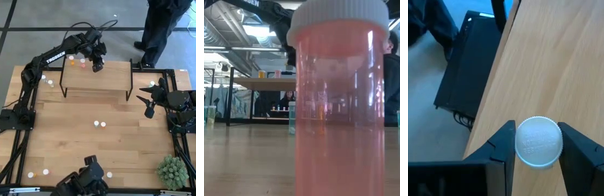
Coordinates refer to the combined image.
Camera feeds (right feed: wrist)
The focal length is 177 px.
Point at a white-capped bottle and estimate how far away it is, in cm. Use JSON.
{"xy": [538, 141], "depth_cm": 9.3}
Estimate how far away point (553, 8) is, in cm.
20.0
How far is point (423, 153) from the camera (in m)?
1.02
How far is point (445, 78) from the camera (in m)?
0.73
